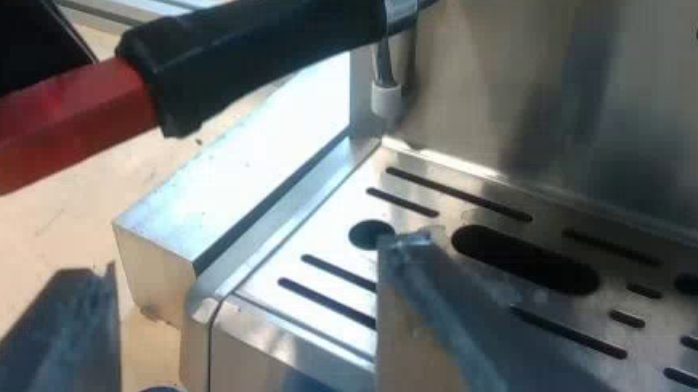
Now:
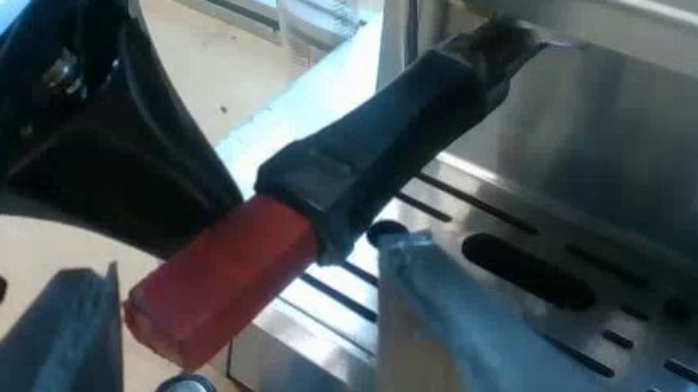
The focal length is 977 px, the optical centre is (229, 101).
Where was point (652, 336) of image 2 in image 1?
[665, 314]
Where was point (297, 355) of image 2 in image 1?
[279, 365]
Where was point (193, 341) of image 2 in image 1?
moved
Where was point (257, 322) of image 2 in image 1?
[234, 332]
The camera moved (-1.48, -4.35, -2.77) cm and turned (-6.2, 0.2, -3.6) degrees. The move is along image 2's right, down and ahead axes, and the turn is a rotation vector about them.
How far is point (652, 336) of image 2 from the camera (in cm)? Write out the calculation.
Match in image 1: (665, 314)
Lens distortion: small
With the camera's turn undone = (665, 314) rotated by (6.2, -0.2, 3.6) degrees = (642, 231)
Shift in y = 231 - 336 = -105 px
Pixels from centre = 231 - 101 = 130 px
Depth = (focal length · move down - pixels from centre · move ahead) / shift = (977 · (-4.35) - 130 · (-2.77)) / (-105) = (-4249.95 - (-360.1)) / (-105) = -3889.85 / (-105) = 37.0 cm
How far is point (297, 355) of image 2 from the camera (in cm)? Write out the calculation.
Match in image 1: (279, 365)
Lens distortion: small
With the camera's turn undone = (279, 365) rotated by (6.2, -0.2, 3.6) degrees = (261, 257)
Shift in y = 257 - 355 = -98 px
Pixels from centre = 257 - 101 = 156 px
Depth = (focal length · move down - pixels from centre · move ahead) / shift = (977 · (-4.35) - 156 · (-2.77)) / (-98) = (-4249.95 - (-432.12)) / (-98) = -3817.83 / (-98) = 39.0 cm
